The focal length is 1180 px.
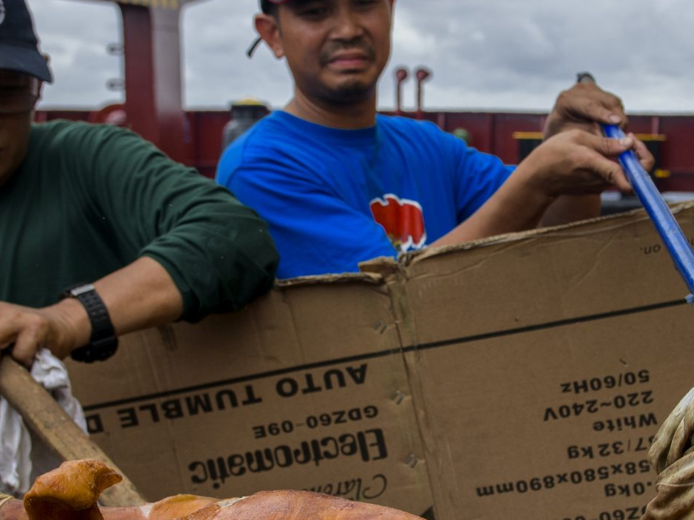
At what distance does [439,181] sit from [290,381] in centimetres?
72

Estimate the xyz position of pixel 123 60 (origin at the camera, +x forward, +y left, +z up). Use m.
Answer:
(13.08, 2.31, 2.07)

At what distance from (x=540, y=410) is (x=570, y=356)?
0.12 meters

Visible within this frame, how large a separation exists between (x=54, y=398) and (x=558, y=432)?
0.95 metres

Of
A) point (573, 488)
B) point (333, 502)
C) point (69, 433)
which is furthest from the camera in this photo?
point (573, 488)

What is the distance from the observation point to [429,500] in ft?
7.77

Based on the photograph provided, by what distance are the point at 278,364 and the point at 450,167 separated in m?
0.77

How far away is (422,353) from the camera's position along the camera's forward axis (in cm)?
233

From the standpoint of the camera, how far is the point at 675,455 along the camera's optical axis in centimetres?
123

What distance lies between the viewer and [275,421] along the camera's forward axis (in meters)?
2.41

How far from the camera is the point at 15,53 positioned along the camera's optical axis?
7.93 feet

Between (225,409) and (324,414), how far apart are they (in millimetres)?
204

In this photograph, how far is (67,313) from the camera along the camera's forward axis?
208 cm

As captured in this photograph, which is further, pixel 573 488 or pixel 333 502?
pixel 573 488

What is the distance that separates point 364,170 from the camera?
2.72 meters

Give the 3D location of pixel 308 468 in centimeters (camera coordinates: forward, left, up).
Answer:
(241, 8, -43)

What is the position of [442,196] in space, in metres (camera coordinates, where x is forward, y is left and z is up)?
(2.86, -0.23, 0.15)

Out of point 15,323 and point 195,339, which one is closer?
point 15,323

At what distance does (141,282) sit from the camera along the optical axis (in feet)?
7.06

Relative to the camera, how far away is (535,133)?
44.8 feet

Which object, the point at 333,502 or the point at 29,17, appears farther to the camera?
the point at 29,17

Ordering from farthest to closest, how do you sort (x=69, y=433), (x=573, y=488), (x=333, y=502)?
(x=573, y=488) → (x=69, y=433) → (x=333, y=502)

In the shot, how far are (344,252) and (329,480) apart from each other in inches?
19.2
